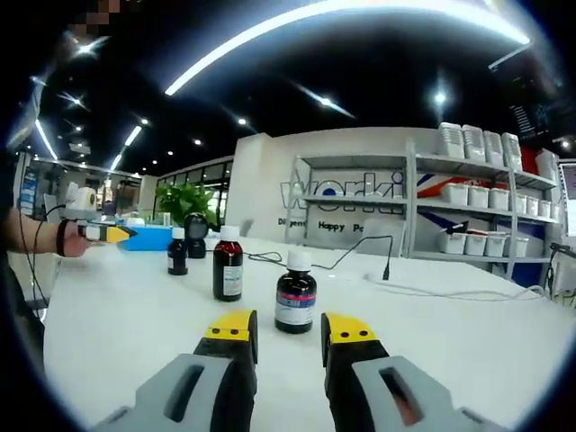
Of the two, the surface at (265, 228) and the surface at (344, 246), which is closest to the camera? Reply in plain English.
Answer:
Of the two, the surface at (265, 228) and the surface at (344, 246), the one nearest the camera is the surface at (344, 246).
How far away does the surface at (378, 167) sit from the point where this was shot? Give it in m. A rough figure will do. Reply in plain English.
Answer:
Seen from the camera, the surface at (378, 167) lies at a depth of 2.5 m.
Need to know the nearer one: the surface at (389, 216) or the surface at (236, 336). Reply in plain English.
Answer:
Of the surface at (389, 216) and the surface at (236, 336), the camera is closer to the surface at (236, 336).
Give an estimate of the distance between the surface at (246, 227) and the surface at (422, 166). Give it in m. A rough figure will do. Reply in plain English.
Answer:
Measured in 3D, the distance from the surface at (246, 227) to the surface at (422, 166) is 2.4 m.
